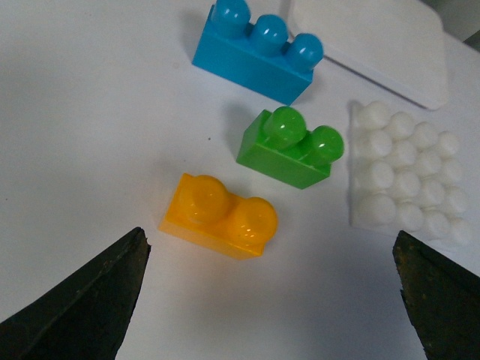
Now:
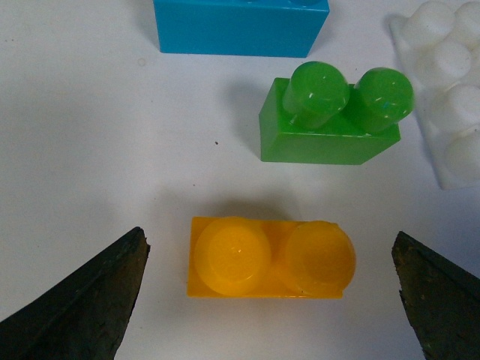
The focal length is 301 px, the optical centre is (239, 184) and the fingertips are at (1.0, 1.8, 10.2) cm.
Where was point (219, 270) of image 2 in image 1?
[195, 201]
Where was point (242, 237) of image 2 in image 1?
[215, 189]
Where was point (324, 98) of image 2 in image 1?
[289, 131]
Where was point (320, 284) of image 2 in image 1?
[252, 233]
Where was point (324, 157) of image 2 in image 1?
[278, 173]
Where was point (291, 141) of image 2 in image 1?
[260, 152]
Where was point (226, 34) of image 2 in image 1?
[240, 70]
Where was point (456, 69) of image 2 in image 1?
[381, 149]
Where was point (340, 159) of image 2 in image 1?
[288, 179]
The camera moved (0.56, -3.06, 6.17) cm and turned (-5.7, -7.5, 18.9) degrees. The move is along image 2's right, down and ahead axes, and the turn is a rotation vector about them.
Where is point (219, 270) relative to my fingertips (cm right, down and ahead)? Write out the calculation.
Same point in image 1: (195, 201)
Lens distortion: small
With the camera's turn undone = (195, 201) rotated by (5.7, 7.5, -18.9) degrees = (237, 178)
Disparity in y = 178 - 270 = -92 px
Pixels from centre = 178 - 184 = -6 px
Depth = (focal length × move down - pixels from centre × move ahead) / disparity = (301 × (-3.06) - (-6) × 6.17) / (-92) = (-921.06 - (-37.02)) / (-92) = -884.04 / (-92) = 9.6 cm
Right of the camera = (x - centre x) × depth / focal length = (219 - 239) × 9.6 / 301 = -0.6 cm
Down from the camera = (y - centre y) × depth / focal length = (270 - 184) × 9.6 / 301 = 2.7 cm
Offset = (right, down, depth) - fingertips = (-0.6, 2.7, 9.6) - (1.0, 1.8, 10.2) = (-1.6, 0.9, -0.6) cm
If I closed now, would that point be between the fingertips? yes
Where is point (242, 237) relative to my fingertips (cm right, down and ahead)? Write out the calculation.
Same point in image 1: (215, 189)
Lens distortion: small
With the camera's turn undone = (215, 189) rotated by (5.7, 7.5, -18.9) degrees = (252, 161)
Disparity in y = 161 - 237 = -76 px
Pixels from centre = 161 - 184 = -23 px
Depth = (focal length × move down - pixels from centre × move ahead) / disparity = (301 × (-3.06) - (-23) × 6.17) / (-76) = (-921.06 - (-141.91)) / (-76) = -779.15 / (-76) = 10.3 cm
Right of the camera = (x - centre x) × depth / focal length = (242 - 239) × 10.3 / 301 = 0.1 cm
Down from the camera = (y - centre y) × depth / focal length = (237 - 184) × 10.3 / 301 = 1.8 cm
Offset = (right, down, depth) - fingertips = (0.1, 1.8, 10.3) - (1.0, 1.8, 10.2) = (-0.9, 0.0, 0.1) cm
If I closed now, would that point be between the fingertips? yes
